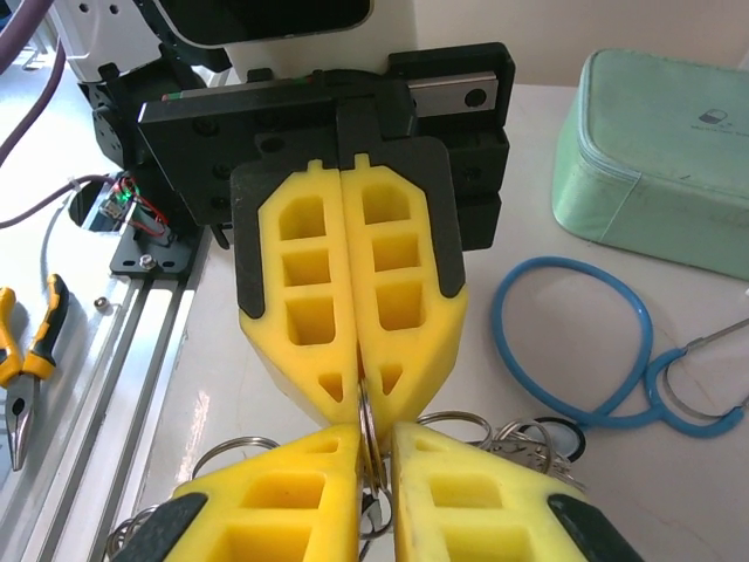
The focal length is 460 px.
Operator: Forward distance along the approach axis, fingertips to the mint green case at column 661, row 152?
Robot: About 34.5 cm, forward only.
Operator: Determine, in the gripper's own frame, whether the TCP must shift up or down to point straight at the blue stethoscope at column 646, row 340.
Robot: You'd move down.
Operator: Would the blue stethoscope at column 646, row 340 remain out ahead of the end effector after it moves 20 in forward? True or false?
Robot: false
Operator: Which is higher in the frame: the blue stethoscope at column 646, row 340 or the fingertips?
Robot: In the frame, the blue stethoscope at column 646, row 340 appears higher than the fingertips.
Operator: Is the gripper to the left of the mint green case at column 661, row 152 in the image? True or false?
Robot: true
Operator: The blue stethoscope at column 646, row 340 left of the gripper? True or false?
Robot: false
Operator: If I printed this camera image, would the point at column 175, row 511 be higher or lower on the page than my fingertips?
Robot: In the camera image, the point at column 175, row 511 appears lower than the fingertips.
